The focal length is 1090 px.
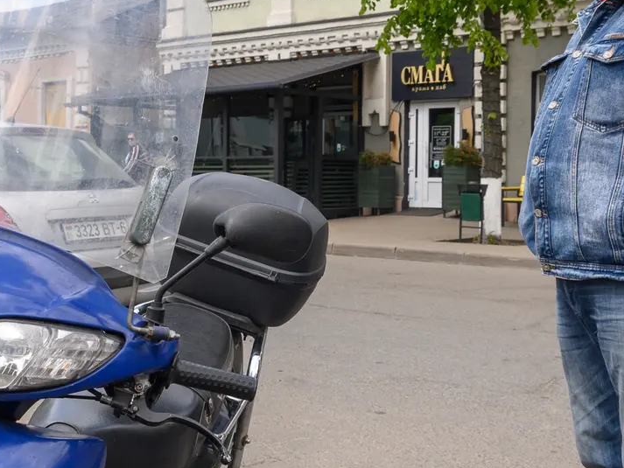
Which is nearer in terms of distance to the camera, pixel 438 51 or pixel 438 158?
pixel 438 51

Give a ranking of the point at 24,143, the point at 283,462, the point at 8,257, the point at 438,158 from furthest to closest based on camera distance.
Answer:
the point at 438,158 → the point at 283,462 → the point at 24,143 → the point at 8,257

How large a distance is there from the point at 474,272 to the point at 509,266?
920 mm

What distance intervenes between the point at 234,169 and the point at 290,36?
10.2 feet

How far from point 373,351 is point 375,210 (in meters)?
14.4

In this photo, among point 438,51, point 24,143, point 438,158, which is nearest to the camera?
point 24,143

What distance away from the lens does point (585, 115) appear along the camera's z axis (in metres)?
2.68

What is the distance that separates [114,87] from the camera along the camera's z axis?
2.57 meters

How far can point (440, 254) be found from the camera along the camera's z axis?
15.0 meters

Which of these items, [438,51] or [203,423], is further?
[438,51]

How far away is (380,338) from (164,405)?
5709 millimetres

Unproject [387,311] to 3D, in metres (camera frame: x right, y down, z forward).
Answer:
(0.65, 0.68, 9.47)

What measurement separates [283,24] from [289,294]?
20.7 meters

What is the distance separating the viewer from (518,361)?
718cm

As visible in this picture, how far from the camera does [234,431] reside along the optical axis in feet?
9.18

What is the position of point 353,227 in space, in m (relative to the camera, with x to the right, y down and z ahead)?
(0.71, -0.10, 19.21)

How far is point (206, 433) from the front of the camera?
2162mm

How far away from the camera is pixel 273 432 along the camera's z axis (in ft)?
17.7

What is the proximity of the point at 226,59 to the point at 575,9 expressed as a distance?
8.00 m

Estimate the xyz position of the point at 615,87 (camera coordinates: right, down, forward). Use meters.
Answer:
(0.71, -0.34, 2.63)

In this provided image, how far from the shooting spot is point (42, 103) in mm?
2500

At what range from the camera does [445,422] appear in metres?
5.59

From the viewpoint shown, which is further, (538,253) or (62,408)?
(538,253)
